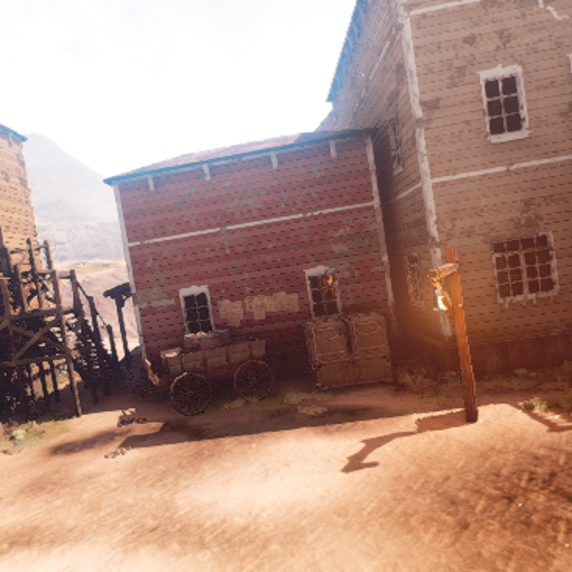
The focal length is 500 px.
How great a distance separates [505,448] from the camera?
866 cm

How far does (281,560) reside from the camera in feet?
19.5

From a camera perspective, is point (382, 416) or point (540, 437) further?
point (382, 416)

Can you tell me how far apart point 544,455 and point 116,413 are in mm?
10824

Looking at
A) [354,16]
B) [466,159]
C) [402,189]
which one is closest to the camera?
[466,159]

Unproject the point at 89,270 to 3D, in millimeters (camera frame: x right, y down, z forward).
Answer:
(-18163, -1423, 44045)

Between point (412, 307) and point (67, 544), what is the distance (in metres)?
11.7

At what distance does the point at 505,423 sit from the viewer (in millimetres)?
9769

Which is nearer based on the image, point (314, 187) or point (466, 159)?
point (466, 159)

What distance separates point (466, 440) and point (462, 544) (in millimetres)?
3388

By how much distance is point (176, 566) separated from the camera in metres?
5.99

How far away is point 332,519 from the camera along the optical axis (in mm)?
6795

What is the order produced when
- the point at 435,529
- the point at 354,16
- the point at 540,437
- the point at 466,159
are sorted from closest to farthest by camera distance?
the point at 435,529, the point at 540,437, the point at 466,159, the point at 354,16

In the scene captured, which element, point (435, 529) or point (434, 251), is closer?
point (435, 529)

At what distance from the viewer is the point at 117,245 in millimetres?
70589

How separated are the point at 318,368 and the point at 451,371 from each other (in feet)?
10.8

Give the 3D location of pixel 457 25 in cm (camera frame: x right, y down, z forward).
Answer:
(396, -614, 1275)

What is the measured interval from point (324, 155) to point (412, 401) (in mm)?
7825

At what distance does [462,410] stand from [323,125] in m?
30.4

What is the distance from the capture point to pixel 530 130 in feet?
42.3

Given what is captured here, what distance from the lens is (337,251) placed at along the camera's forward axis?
1576 centimetres

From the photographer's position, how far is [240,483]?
8.28 metres

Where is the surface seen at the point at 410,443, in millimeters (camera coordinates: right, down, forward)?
(2199, 2862, 9276)
